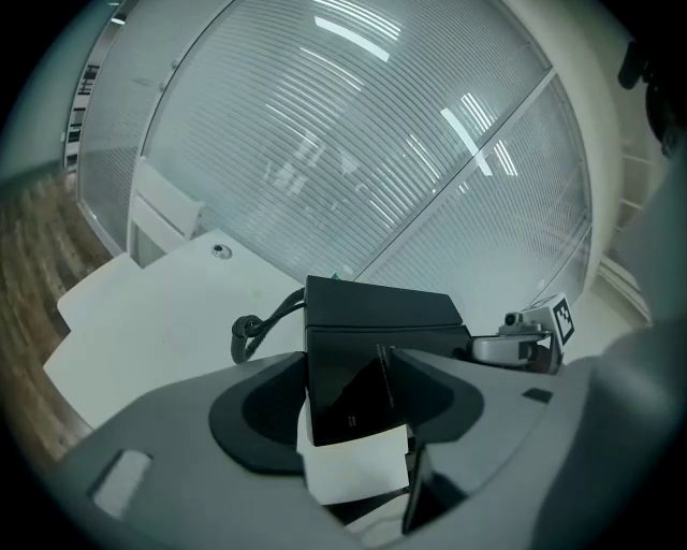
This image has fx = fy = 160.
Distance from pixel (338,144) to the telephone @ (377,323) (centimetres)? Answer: 50.8
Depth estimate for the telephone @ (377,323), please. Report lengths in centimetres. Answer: 10.8
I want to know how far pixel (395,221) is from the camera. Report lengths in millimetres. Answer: 528
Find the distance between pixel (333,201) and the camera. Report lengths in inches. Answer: 19.2
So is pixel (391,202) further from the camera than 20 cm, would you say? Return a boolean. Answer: true
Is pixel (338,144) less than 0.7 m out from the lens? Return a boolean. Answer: true
